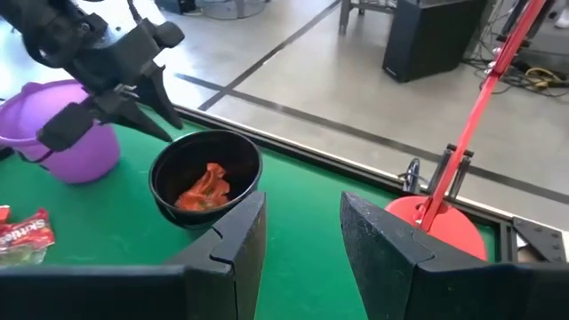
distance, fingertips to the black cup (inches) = 14
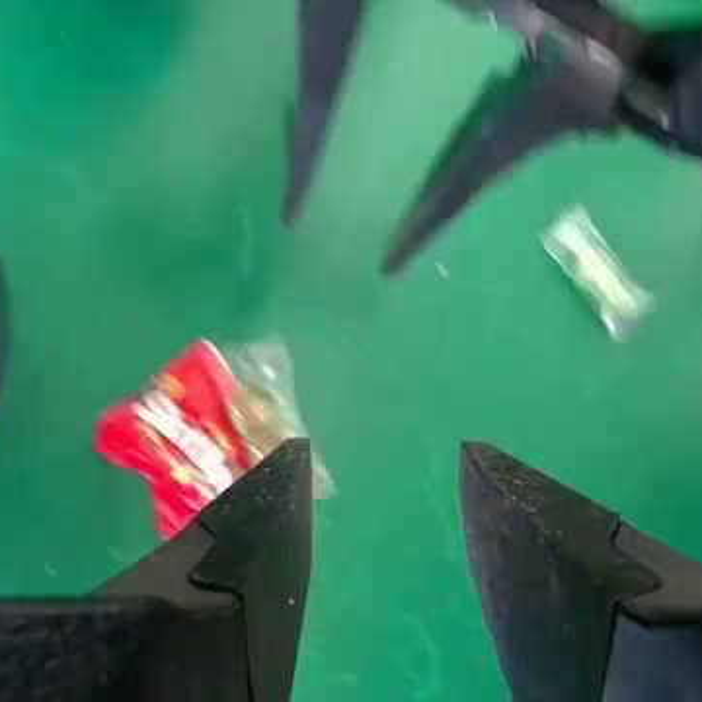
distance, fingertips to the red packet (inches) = 7
